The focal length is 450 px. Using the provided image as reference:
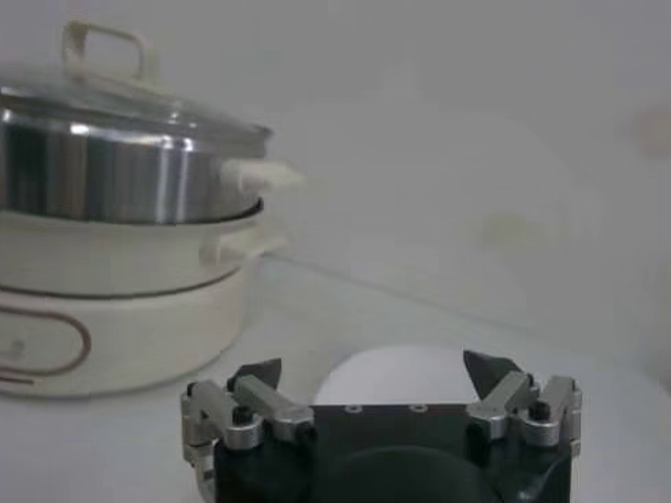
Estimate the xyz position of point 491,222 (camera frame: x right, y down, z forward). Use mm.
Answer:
(226, -42, 645)

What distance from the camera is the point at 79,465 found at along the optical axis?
30.2 cm

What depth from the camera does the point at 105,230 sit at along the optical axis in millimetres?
314

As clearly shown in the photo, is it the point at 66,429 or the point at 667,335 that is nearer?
the point at 66,429

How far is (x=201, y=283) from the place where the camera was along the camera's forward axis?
0.376 m

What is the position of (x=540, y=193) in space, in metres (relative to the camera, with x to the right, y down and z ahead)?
(0.286, -0.081, 0.616)

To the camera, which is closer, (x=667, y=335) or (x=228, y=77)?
(x=667, y=335)

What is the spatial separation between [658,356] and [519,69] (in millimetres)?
447

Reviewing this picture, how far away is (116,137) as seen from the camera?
0.302 metres

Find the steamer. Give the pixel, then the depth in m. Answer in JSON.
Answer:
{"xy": [78, 164], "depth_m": 0.297}

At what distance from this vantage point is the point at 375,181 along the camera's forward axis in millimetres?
689

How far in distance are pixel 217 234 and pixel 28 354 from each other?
0.159 metres

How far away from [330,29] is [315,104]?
0.354ft

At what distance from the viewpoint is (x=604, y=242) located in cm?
60.4

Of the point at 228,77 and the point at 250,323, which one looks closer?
the point at 250,323

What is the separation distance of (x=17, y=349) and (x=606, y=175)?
667 millimetres

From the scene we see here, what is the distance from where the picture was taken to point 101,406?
0.356m

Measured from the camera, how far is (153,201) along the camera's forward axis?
32.5 centimetres
